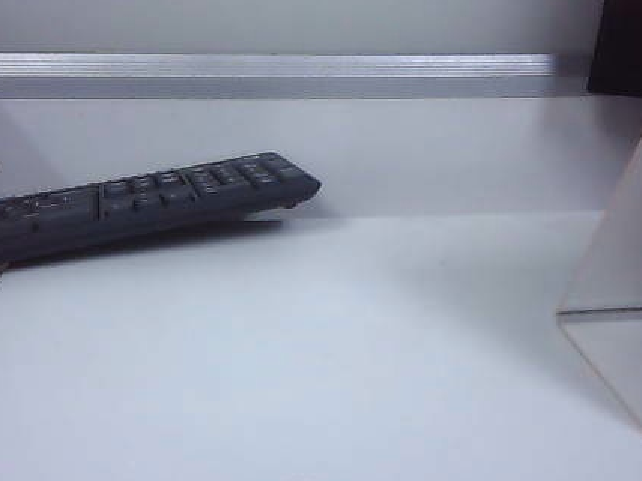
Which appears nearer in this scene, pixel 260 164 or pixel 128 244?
pixel 128 244

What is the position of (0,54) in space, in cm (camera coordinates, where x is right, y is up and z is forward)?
(-26.6, 15.4, 57.2)

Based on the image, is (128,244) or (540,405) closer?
(540,405)

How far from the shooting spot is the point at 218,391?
32.4 centimetres

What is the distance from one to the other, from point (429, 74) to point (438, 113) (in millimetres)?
36

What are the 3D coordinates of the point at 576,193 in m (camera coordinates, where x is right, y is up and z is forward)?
(0.242, 0.045, 0.651)

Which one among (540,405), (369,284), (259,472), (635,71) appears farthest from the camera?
(635,71)

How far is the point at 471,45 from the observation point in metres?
0.62

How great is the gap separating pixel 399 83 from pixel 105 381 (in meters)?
0.39

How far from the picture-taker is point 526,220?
21.58 inches

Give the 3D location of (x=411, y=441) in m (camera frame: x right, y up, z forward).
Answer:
(0.039, -0.088, 0.297)

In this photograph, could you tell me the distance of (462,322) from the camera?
392 mm

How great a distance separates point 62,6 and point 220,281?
30.9 centimetres

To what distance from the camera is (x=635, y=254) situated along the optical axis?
35.5 cm

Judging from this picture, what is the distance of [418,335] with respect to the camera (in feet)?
1.24

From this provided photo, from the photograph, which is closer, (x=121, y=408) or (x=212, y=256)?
(x=121, y=408)

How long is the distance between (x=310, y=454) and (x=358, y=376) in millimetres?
61

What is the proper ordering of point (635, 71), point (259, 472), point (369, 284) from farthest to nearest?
point (635, 71) > point (369, 284) > point (259, 472)

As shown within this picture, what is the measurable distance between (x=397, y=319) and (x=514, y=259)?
0.13 metres

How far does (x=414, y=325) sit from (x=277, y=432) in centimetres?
11.9

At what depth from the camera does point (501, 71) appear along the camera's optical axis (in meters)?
0.61

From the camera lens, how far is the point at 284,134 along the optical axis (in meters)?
0.61

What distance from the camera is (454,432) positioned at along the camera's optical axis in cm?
30.3
